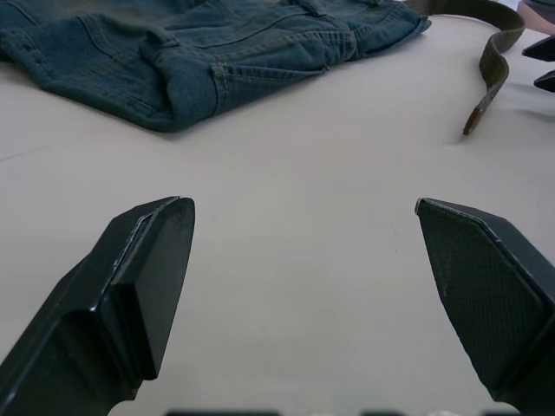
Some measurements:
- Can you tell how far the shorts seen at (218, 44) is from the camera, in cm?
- roughly 33.3 cm
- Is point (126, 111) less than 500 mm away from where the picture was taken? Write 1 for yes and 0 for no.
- 1
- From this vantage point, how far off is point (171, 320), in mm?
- roughly 76 mm
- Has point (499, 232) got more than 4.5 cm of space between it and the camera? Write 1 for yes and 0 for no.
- 1
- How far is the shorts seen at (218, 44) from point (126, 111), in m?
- roughly 0.129 m
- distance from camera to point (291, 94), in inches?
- roughly 12.0 in
